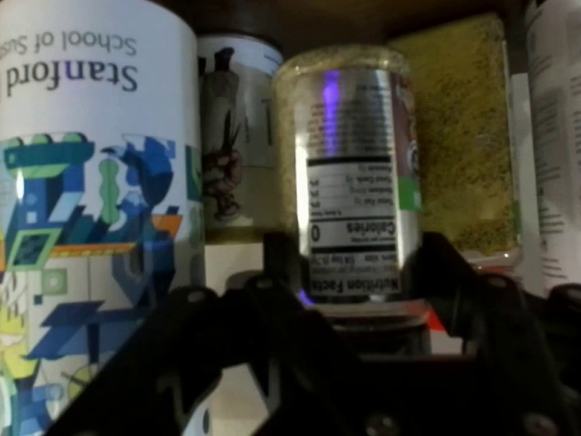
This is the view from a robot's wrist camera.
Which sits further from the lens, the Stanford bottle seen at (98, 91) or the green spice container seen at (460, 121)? The green spice container.
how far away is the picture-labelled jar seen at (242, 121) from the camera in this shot 21.0 centimetres.
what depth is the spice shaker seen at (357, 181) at 14.5 centimetres.
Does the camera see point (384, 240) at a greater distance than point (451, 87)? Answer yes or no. No.
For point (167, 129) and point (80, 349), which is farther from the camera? Point (167, 129).
